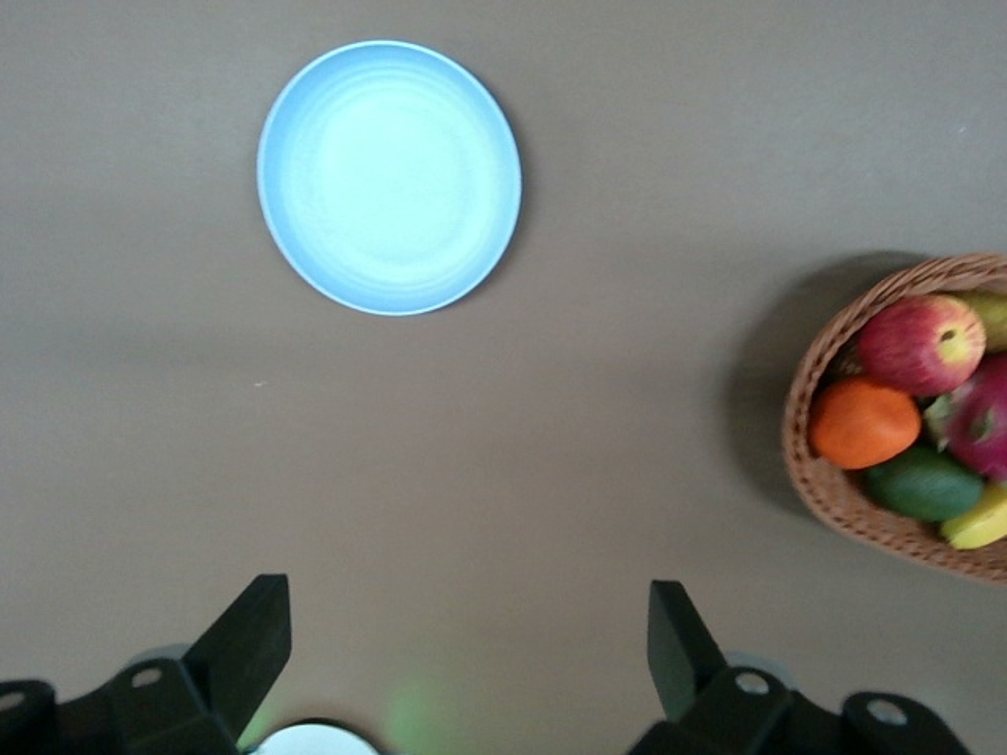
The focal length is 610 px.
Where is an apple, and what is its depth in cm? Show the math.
Pixel: (921, 342)
Endpoints: (921, 294), (921, 397)
Apparent size = 397 - 294 = 103 px
Actual size ≈ 7.1 cm
Depth = focal length × actual size / apparent size = 610 × 7.1 / 103 = 42.0 cm
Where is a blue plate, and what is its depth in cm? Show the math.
Pixel: (389, 176)
Endpoints: (390, 41), (390, 315)
Apparent size = 315 - 41 = 274 px
Actual size ≈ 19.9 cm
Depth = focal length × actual size / apparent size = 610 × 19.9 / 274 = 44.3 cm
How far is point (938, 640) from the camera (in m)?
0.60
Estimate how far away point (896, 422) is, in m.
0.45
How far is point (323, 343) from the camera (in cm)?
52.7
